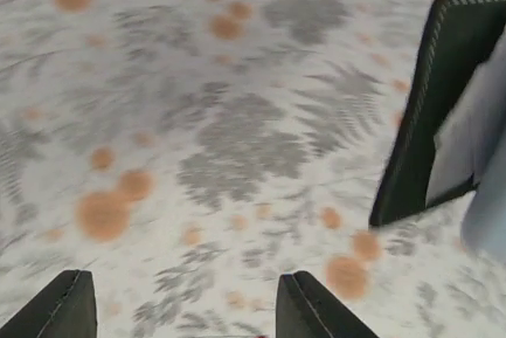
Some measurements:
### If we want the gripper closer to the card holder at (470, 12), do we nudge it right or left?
right

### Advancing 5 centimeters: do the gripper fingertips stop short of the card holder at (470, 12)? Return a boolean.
True

